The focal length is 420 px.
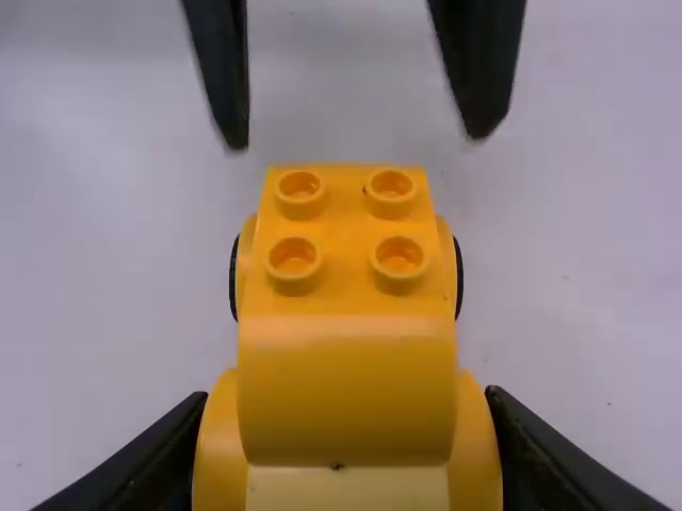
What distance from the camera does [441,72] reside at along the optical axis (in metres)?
0.22

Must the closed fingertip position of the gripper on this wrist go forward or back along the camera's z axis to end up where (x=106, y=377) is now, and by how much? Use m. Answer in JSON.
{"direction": "forward", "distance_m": 0.021}

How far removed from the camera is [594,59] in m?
0.23

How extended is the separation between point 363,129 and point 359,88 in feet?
0.12

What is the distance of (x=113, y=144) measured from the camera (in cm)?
18.4

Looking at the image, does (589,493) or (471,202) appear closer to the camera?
(589,493)

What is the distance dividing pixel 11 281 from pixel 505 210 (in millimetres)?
173

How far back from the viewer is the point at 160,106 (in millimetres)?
203

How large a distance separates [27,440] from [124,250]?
0.06 metres

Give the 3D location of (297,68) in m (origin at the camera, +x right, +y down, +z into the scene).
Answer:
(-0.024, -0.104, 0.224)

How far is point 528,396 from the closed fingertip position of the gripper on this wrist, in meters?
0.05

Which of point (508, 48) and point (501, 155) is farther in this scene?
point (501, 155)

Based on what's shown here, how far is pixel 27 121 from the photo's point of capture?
19.6 cm

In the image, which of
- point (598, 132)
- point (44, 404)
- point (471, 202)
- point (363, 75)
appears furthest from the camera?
point (363, 75)

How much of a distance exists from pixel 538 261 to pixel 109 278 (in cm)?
14.3

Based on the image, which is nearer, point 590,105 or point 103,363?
point 103,363

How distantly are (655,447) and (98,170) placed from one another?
0.21 m

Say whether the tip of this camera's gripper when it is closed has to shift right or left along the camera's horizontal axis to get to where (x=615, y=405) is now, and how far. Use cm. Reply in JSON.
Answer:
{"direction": "right", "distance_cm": 7.1}

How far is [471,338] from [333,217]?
0.07 m

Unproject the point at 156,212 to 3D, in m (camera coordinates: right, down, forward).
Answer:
(-0.070, -0.018, 0.157)

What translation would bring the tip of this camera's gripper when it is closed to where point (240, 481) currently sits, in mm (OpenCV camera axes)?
(-18, 2, -26)

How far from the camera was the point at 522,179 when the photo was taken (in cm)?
16.6

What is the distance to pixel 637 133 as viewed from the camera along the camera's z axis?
18.5 centimetres

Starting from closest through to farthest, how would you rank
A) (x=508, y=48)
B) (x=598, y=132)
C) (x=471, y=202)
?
1. (x=508, y=48)
2. (x=471, y=202)
3. (x=598, y=132)

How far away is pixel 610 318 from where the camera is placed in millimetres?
125

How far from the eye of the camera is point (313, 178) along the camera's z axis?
0.261 ft

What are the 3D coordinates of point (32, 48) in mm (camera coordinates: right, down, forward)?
(-182, -125, 244)
